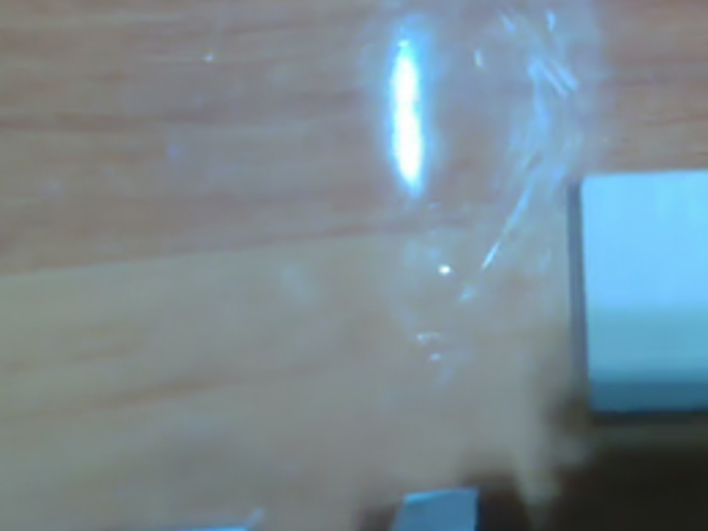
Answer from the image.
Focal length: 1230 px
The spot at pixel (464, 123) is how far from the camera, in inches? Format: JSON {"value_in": 12}
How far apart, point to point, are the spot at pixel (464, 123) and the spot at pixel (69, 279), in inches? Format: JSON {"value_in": 4}
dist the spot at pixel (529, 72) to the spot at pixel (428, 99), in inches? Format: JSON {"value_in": 1}
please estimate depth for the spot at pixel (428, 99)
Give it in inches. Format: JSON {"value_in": 12}
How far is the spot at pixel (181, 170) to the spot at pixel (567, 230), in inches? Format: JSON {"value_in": 4}
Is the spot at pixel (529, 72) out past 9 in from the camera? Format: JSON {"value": true}
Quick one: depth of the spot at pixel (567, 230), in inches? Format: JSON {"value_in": 12}
